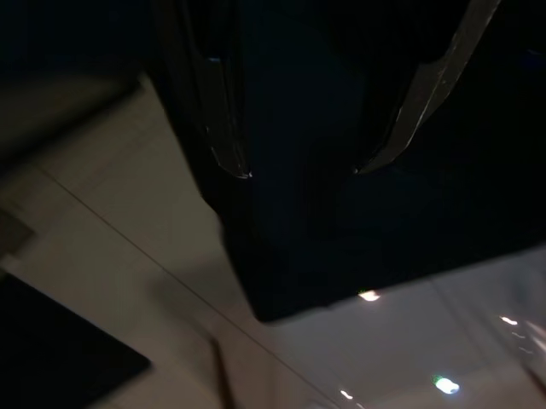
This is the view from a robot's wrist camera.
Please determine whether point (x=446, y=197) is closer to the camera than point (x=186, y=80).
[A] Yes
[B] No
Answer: B
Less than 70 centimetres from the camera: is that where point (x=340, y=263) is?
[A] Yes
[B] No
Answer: B
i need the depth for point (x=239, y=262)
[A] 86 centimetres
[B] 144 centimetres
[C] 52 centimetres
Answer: A
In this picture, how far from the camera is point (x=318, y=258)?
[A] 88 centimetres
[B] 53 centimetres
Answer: A
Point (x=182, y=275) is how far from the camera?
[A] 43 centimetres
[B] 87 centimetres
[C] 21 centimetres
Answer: B
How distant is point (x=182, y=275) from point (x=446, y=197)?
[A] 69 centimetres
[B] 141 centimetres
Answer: A
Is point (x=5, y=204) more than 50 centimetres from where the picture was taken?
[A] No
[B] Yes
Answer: B
